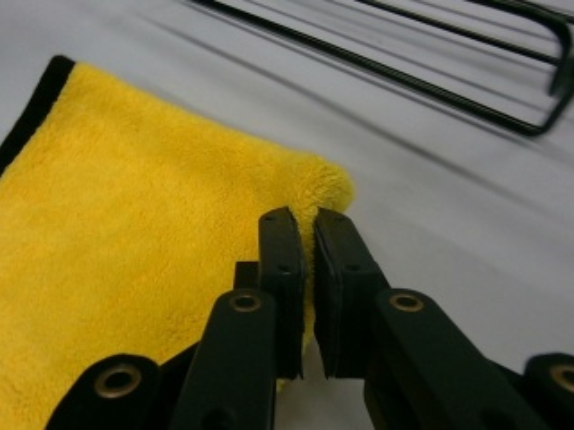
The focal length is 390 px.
[request] What's the distance to pixel (470, 58) from the camera position in cm?
[reply] 16.6 cm
[request] Is pixel (9, 364) or pixel (519, 31) the nearer one?
[reply] Pixel (9, 364)
[request] Taking depth into account, what's the distance between pixel (470, 58) and pixel (178, 316) in cm?
[reply] 15.4 cm
[request] Straight-line distance, pixel (9, 364) to pixel (558, 269) in cm?
[reply] 17.0 cm
[request] I'd like to know which is nearer the camera: pixel (255, 97) or pixel (11, 384).
[reply] Pixel (11, 384)
